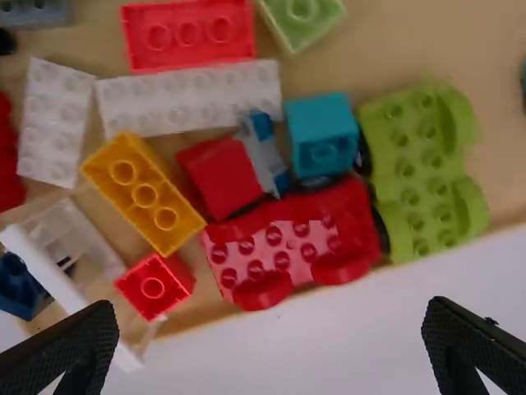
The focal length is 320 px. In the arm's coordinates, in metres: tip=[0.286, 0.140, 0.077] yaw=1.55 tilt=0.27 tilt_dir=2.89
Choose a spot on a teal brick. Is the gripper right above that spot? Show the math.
Teal brick: pixel (320, 136)
Going straight down, the gripper lands at: (261, 234)
Offset right in the picture: about 0.030 m
Offset up in the picture: about 0.053 m
Picture right, in the arm's axes = (cos(yaw), sin(yaw)) = (cos(1.55), sin(1.55)) = (0.021, 1.000)
Picture up, in the arm's axes = (-sin(yaw), cos(yaw)) = (-1.000, 0.021)
Move = offset right * picture right + offset up * picture up = 0.030 * (0.021, 1.000) + 0.053 * (-1.000, 0.021) = (-0.052, 0.031) m
Target = tip + move = (0.286, 0.140) + (-0.052, 0.031) = (0.234, 0.171) m
Length of the move = sqrt((-0.052)^2 + 0.031^2) = 0.061 m
Lined up (within 0.02 m)? 0.061 >= 0.02, so no
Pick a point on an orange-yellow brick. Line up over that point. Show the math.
Orange-yellow brick: pixel (144, 192)
Going straight down, the gripper lands at: (261, 234)
Offset right in the picture: about -0.062 m
Offset up in the picture: about 0.023 m
Picture right, in the arm's axes = (cos(yaw), sin(yaw)) = (cos(1.55), sin(1.55)) = (0.021, 1.000)
Picture up, in the arm's axes = (-sin(yaw), cos(yaw)) = (-1.000, 0.021)
Move = offset right * picture right + offset up * picture up = -0.062 * (0.021, 1.000) + 0.023 * (-1.000, 0.021) = (-0.024, -0.062) m
Target = tip + move = (0.286, 0.140) + (-0.024, -0.062) = (0.262, 0.078) m
Length of the move = sqrt((-0.024)^2 + (-0.062)^2) = 0.066 m
Lined up before the move (within 0.02 m)? 0.066 >= 0.02, so no
